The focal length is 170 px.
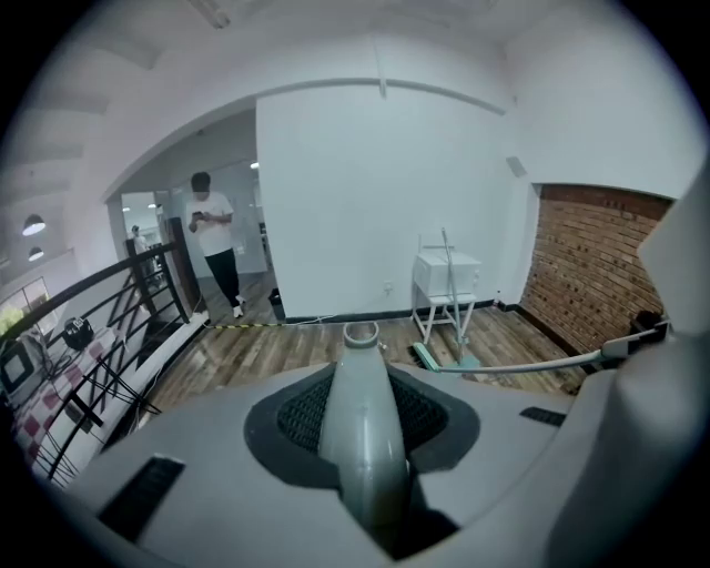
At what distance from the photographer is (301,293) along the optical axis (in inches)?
59.09

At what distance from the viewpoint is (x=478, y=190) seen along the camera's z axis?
119.7cm

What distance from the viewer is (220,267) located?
1548 mm

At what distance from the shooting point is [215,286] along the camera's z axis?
2.63m

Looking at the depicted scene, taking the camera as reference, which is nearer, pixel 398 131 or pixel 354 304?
pixel 398 131

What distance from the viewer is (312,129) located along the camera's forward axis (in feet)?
3.21

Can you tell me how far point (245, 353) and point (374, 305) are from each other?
49.13 inches

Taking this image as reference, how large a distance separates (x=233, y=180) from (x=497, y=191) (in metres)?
4.07

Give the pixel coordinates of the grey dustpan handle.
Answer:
(361, 422)

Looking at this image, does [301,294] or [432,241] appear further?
[301,294]

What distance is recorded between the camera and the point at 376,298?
1563 millimetres

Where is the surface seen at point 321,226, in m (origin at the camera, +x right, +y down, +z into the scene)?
(-0.284, -0.443, 1.286)

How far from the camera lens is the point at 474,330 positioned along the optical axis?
138.1 cm

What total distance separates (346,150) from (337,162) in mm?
116

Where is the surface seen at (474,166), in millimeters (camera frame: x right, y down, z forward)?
(1028, -1012, 1116)

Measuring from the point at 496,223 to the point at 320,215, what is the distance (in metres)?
1.66

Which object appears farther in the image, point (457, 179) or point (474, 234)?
point (474, 234)

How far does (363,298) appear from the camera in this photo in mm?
1555
